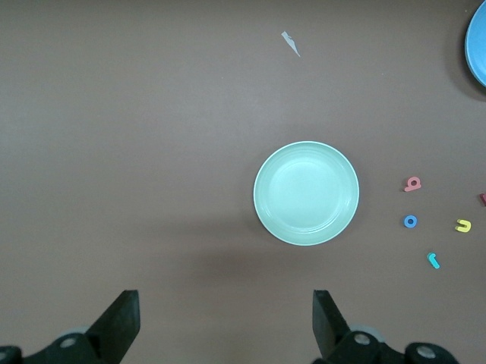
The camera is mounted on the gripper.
Q: Euclidean distance, fingertips → the green plate seen at x=306, y=193? In millimetres, please. Number only.
A: 427
